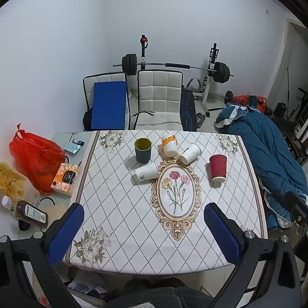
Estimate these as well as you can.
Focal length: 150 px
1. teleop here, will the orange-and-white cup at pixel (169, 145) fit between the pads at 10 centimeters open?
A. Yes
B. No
A
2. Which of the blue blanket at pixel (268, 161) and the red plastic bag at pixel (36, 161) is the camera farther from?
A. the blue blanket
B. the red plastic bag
A
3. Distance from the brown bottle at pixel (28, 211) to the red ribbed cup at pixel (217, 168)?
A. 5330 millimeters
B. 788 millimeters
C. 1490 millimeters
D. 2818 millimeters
B
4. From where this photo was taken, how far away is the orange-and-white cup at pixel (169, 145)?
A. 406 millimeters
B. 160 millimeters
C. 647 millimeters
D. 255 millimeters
C
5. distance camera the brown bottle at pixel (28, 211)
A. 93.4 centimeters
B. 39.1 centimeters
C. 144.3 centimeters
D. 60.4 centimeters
B
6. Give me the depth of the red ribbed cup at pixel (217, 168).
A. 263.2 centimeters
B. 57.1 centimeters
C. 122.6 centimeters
B
